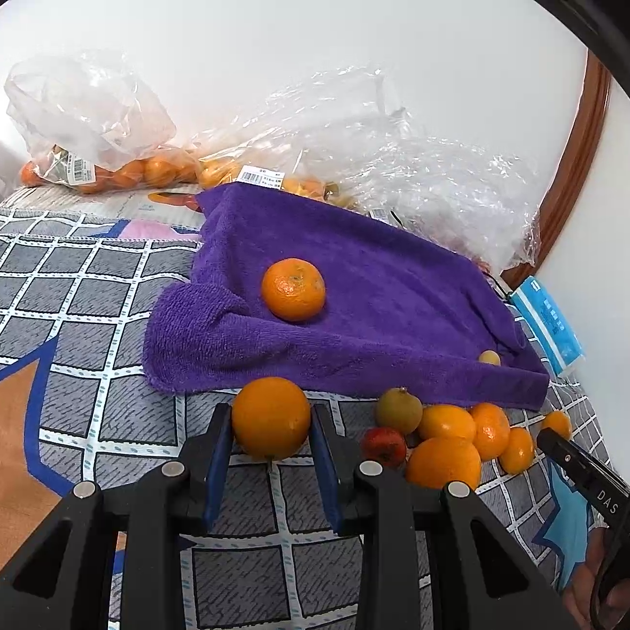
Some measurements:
> Discarding the one that sits higher in the picture, which of the mandarin near (293, 290) or the greenish fruit near (399, 411) is kept?
The greenish fruit.
> Trimming one side off the image so that the checked cloth near (33, 291) stays in, which side goes, the left or right?
Right.
> If the greenish fruit near (399, 411) stays put and the mandarin near (293, 290) is nudged so they separate, which way is the mandarin near (293, 290) nudged, right or left, as the camera sees it?
Left.
